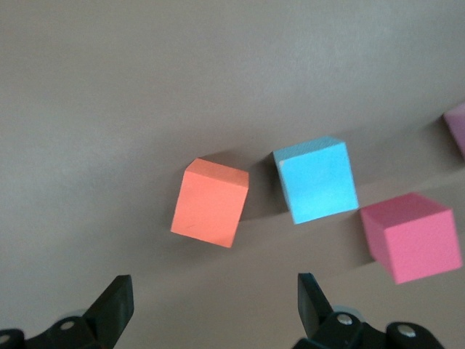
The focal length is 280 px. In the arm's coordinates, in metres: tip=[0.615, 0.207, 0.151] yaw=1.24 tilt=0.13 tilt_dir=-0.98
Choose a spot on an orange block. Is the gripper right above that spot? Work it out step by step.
Orange block: at (211, 203)
Where the gripper would land: (229, 218)
Error right in the image ~ -0.016 m
Error up in the image ~ 0.015 m
Image right, in the arm's axes = (cos(yaw), sin(yaw)) = (cos(1.24), sin(1.24)) = (0.325, 0.946)
Image up, in the arm's axes = (-sin(yaw), cos(yaw)) = (-0.946, 0.325)
Move = error right * image right + error up * image up = -0.016 * (0.325, 0.946) + 0.015 * (-0.946, 0.325) = (-0.019, -0.010) m
Goal = tip + move = (0.615, 0.207) + (-0.019, -0.010) = (0.596, 0.197) m
Distance to move = sqrt((-0.019)**2 + (-0.010)**2) = 0.021 m
Lined up (within 0.02 m)? 0.021 >= 0.02, so no
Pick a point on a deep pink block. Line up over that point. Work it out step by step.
Deep pink block: at (412, 235)
Where the gripper would land: (229, 218)
Error right in the image ~ 0.166 m
Error up in the image ~ -0.016 m
Image right, in the arm's axes = (cos(yaw), sin(yaw)) = (cos(1.24), sin(1.24)) = (0.325, 0.946)
Image up, in the arm's axes = (-sin(yaw), cos(yaw)) = (-0.946, 0.325)
Move = error right * image right + error up * image up = 0.166 * (0.325, 0.946) + (-0.016) * (-0.946, 0.325) = (0.069, 0.152) m
Goal = tip + move = (0.615, 0.207) + (0.069, 0.152) = (0.684, 0.359) m
Distance to move = sqrt(0.069**2 + 0.152**2) = 0.167 m
Lined up before moving (within 0.02 m)? 0.167 >= 0.02, so no
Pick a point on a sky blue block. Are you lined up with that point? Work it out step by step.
Sky blue block: at (317, 179)
Where the gripper would land: (229, 218)
Error right in the image ~ 0.078 m
Error up in the image ~ 0.036 m
Image right, in the arm's axes = (cos(yaw), sin(yaw)) = (cos(1.24), sin(1.24)) = (0.325, 0.946)
Image up, in the arm's axes = (-sin(yaw), cos(yaw)) = (-0.946, 0.325)
Move = error right * image right + error up * image up = 0.078 * (0.325, 0.946) + 0.036 * (-0.946, 0.325) = (-0.009, 0.085) m
Goal = tip + move = (0.615, 0.207) + (-0.009, 0.085) = (0.606, 0.292) m
Distance to move = sqrt((-0.009)**2 + 0.085**2) = 0.085 m
Lined up (within 0.02 m)? 0.085 >= 0.02, so no
